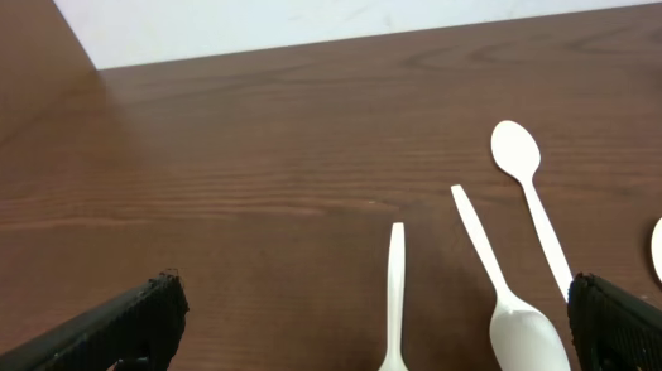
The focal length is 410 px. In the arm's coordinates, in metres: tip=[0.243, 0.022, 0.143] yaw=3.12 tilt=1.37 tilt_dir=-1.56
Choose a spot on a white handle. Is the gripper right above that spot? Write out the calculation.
White handle: at (547, 237)
Where the gripper would land: below the image
Gap right in the image ~ 0.101 m
Gap up in the image ~ 0.135 m
Image right, in the arm's axes = (cos(yaw), sin(yaw)) = (cos(3.12), sin(3.12)) = (-1.000, 0.022)
Image up, in the arm's axes = (-sin(yaw), cos(yaw)) = (-0.022, -1.000)
Move = gap right * image right + gap up * image up = 0.101 * (-1.000, 0.022) + 0.135 * (-0.022, -1.000) = (-0.104, -0.133) m
Target = tip + move = (0.243, 0.022) + (-0.104, -0.133) = (0.139, -0.111) m
Distance to move = sqrt((-0.104)**2 + (-0.133)**2) = 0.169 m
Lined up (within 0.02 m)? 0.169 >= 0.02, so no
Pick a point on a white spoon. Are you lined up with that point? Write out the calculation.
White spoon: at (516, 152)
Where the gripper would land: below the image
Gap right in the image ~ 0.102 m
Gap up in the image ~ 0.223 m
Image right, in the arm's axes = (cos(yaw), sin(yaw)) = (cos(3.12), sin(3.12)) = (-1.000, 0.022)
Image up, in the arm's axes = (-sin(yaw), cos(yaw)) = (-0.022, -1.000)
Move = gap right * image right + gap up * image up = 0.102 * (-1.000, 0.022) + 0.223 * (-0.022, -1.000) = (-0.107, -0.221) m
Target = tip + move = (0.243, 0.022) + (-0.107, -0.221) = (0.136, -0.199) m
Distance to move = sqrt((-0.107)**2 + (-0.221)**2) = 0.246 m
Lined up (within 0.02 m)? 0.246 >= 0.02, so no
